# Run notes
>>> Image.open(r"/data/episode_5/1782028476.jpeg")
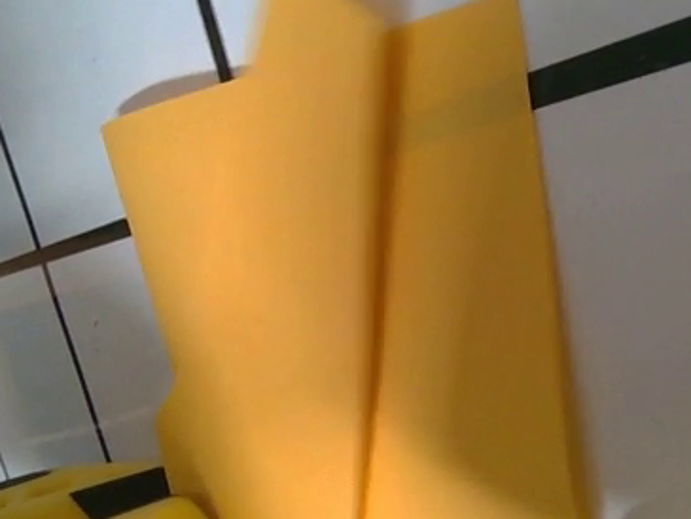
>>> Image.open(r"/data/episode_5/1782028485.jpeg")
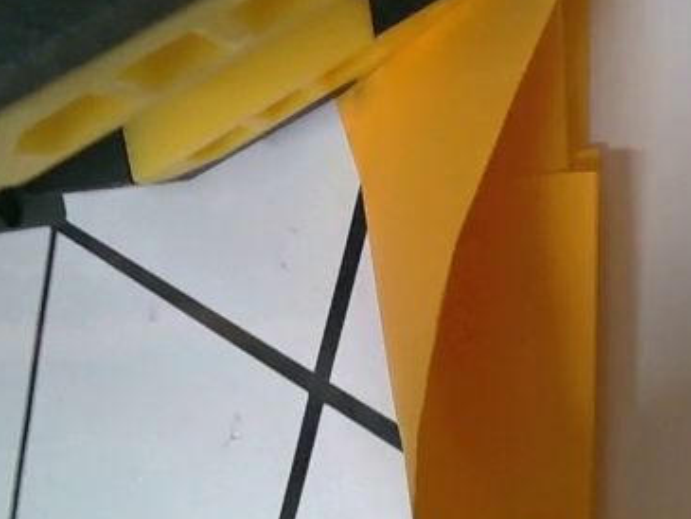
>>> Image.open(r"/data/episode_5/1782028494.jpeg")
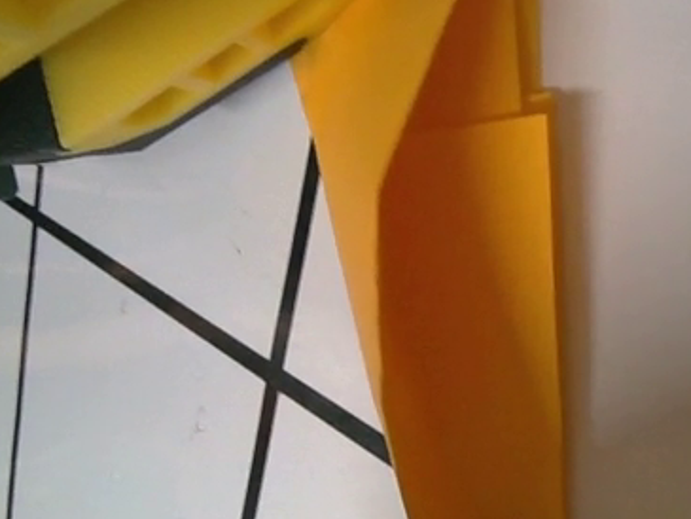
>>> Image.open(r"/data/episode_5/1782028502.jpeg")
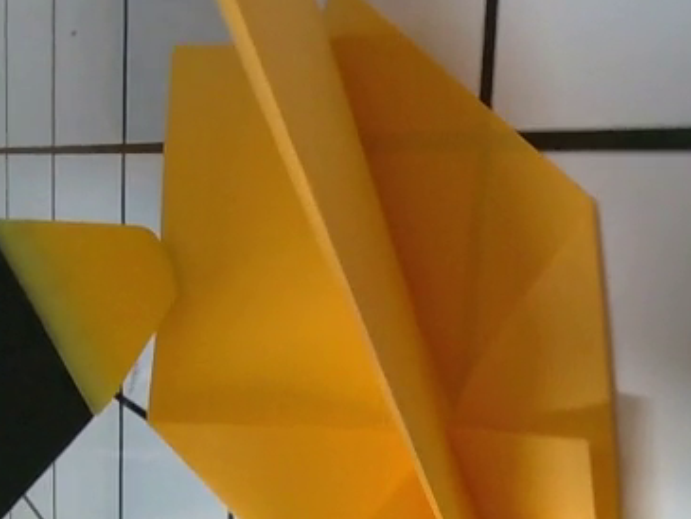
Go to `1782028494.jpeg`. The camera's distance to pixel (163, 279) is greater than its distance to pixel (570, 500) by 6.8 centimetres.
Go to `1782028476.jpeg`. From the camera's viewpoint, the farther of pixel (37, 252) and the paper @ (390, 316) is pixel (37, 252).
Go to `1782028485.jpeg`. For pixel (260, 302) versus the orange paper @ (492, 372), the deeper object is pixel (260, 302).
